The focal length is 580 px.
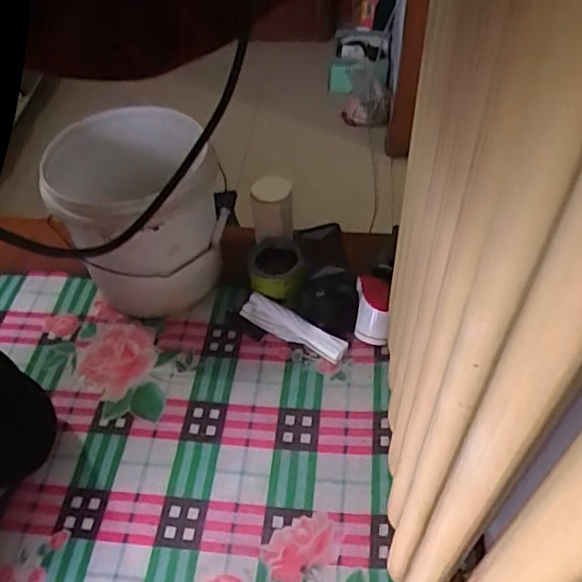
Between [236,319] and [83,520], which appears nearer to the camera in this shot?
[83,520]

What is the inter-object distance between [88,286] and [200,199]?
26.9 cm

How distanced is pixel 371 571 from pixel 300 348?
0.335 meters

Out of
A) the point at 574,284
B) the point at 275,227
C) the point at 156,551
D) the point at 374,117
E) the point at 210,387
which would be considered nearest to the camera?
the point at 574,284

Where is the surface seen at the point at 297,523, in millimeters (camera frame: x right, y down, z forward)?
(8, 305, 762)

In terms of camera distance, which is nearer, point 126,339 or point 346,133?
point 126,339

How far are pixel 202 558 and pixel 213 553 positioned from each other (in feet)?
0.049

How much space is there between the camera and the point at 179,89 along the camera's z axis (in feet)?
5.168

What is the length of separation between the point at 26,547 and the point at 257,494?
30.5 cm

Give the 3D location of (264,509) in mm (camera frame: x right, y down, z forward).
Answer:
(-35, 291, 774)

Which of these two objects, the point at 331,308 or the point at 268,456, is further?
the point at 331,308

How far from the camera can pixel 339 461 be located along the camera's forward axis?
0.805 meters

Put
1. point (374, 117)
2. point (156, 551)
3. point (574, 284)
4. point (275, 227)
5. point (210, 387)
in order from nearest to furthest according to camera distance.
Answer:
point (574, 284), point (156, 551), point (210, 387), point (275, 227), point (374, 117)

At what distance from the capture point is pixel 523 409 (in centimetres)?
18.5

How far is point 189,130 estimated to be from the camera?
2.939 ft

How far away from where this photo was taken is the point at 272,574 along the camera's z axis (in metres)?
0.727

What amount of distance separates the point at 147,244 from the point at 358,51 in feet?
5.127

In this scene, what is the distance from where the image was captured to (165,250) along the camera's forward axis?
839 millimetres

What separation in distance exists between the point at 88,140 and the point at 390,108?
1280 mm

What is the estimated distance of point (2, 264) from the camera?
3.380 feet

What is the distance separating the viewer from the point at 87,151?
3.212ft

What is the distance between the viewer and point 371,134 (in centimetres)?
202.1

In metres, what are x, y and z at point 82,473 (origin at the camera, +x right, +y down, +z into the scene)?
(-0.291, 0.254, 0.810)
